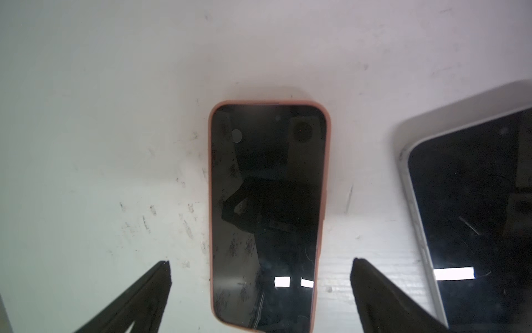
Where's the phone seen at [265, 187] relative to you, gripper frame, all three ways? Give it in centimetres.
Looks like 0.2 centimetres to the right, 2.3 centimetres up and 3.6 centimetres forward.
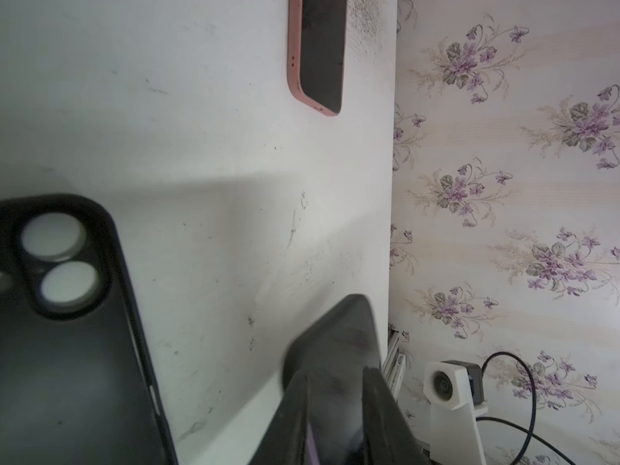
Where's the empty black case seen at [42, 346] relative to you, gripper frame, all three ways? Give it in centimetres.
Looks like 10.5 centimetres to the left, 1.1 centimetres up and 0.5 centimetres forward.
